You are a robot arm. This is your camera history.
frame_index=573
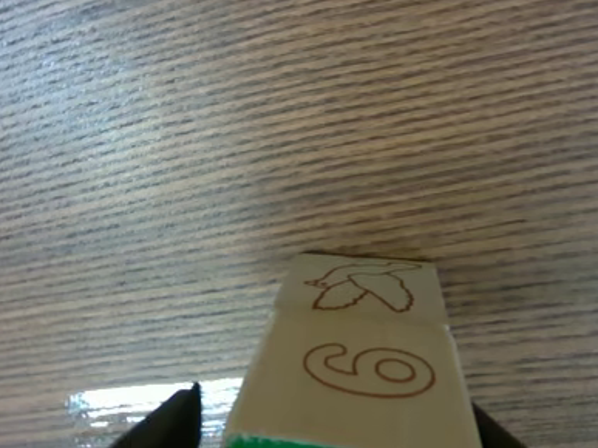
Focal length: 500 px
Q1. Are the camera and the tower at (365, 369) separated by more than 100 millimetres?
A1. No.

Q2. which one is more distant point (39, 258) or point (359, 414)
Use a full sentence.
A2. As for point (39, 258) and point (359, 414), the farther away is point (39, 258).

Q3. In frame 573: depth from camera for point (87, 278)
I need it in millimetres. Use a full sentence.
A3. The z-distance from the camera to point (87, 278) is 125 millimetres.

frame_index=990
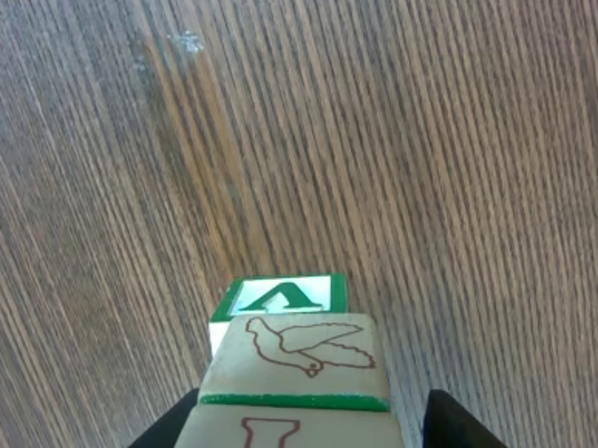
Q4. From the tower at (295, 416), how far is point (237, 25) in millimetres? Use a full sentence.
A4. The real-world distance between the tower at (295, 416) and point (237, 25) is approximately 90 millimetres.

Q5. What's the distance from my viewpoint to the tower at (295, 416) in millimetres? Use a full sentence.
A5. From the lens, the tower at (295, 416) is about 76 millimetres away.

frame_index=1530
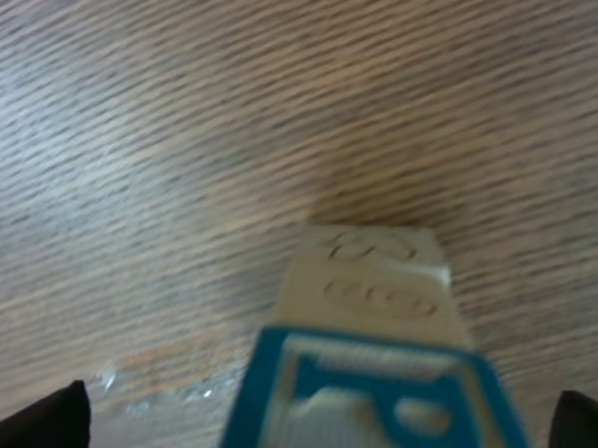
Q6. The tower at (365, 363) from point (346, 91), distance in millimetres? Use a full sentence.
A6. Point (346, 91) lies at a distance from the tower at (365, 363) of about 73 millimetres.

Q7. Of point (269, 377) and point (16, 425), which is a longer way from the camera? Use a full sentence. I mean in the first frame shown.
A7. Comparing point (16, 425) and point (269, 377), the more distant object is point (16, 425).

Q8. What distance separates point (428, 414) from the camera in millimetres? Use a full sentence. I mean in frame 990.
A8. The camera is separated from point (428, 414) by 91 millimetres.

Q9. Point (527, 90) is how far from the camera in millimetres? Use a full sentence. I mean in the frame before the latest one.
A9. Point (527, 90) has a depth from the camera of 119 millimetres.

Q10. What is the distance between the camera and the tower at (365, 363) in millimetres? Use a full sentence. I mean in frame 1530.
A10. The estimated depth of the tower at (365, 363) from the camera is 60 millimetres.

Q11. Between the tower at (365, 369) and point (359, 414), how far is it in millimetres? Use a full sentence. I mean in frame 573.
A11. Point (359, 414) and the tower at (365, 369) are 10 millimetres apart.

